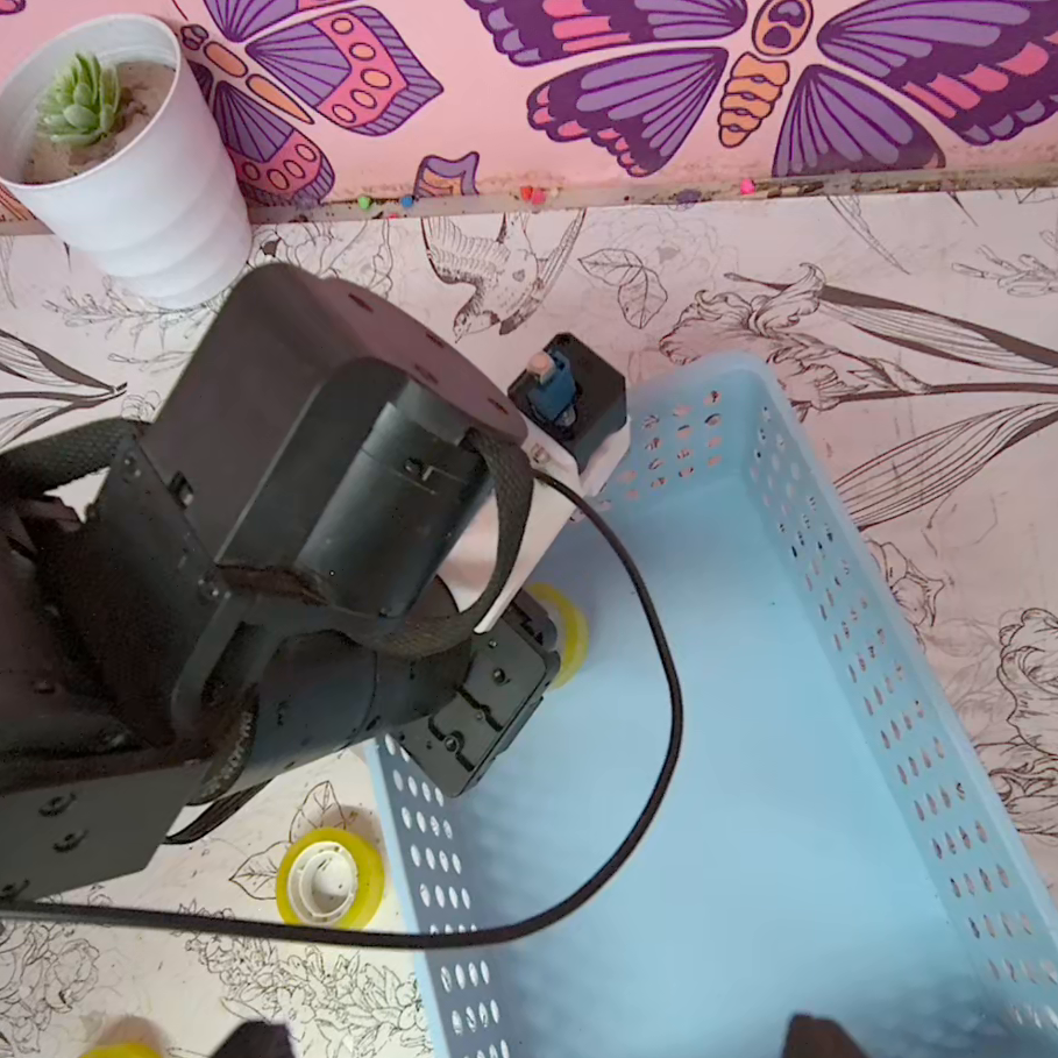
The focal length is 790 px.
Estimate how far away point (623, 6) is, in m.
0.433
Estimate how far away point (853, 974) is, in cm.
33.0
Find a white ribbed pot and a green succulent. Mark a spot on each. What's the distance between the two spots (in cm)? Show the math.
White ribbed pot: pixel (147, 211), depth ≈ 46.6 cm
Green succulent: pixel (84, 94), depth ≈ 45.6 cm
Offset in the image plane ≈ 6.6 cm
Depth offset = 46.6 − 45.6 = 1.0 cm
Straight-line distance = √(offset in the image plane² + depth offset²) = √(6.6² + 1.0²) = 6.7 cm
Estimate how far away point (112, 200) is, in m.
0.453
